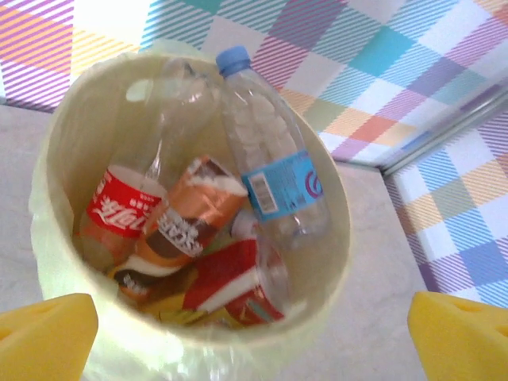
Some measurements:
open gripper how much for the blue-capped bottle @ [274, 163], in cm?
6.6 cm.

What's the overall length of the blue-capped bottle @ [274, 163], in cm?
19.4 cm.

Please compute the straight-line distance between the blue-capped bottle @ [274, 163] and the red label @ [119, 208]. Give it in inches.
5.6 in.

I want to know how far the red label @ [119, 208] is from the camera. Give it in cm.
27.3 cm.

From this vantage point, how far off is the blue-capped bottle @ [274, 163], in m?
0.281 m.

